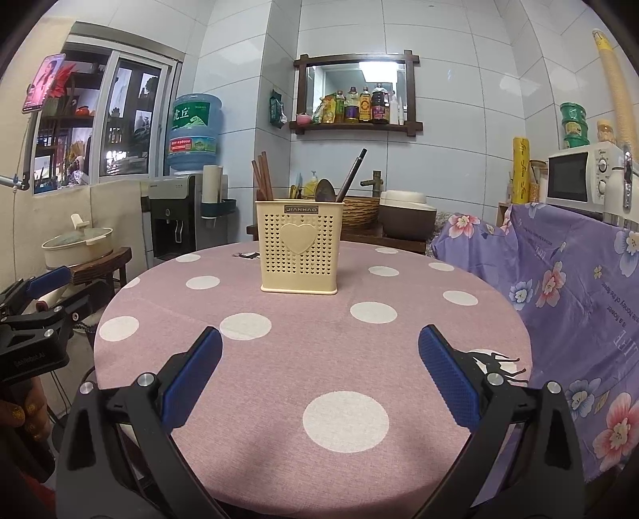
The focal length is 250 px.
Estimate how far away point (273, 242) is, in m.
0.40
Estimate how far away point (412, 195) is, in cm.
84.3
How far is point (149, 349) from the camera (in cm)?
22.6
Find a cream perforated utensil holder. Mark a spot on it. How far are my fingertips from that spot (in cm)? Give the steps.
Where the fingertips would meet: at (322, 325), depth ≈ 12.9 cm
Cream perforated utensil holder: at (298, 233), depth ≈ 38.6 cm
Ahead = object depth - fingertip depth = 38.6 - 12.9 = 25.7 cm
Right of the fingertips ≈ -3.5 cm
Down from the fingertips ≈ -7.5 cm
Total distance = √(ahead² + right² + down²) = √(25.7² + (-3.5)² + (-7.5)²) = 27.0 cm
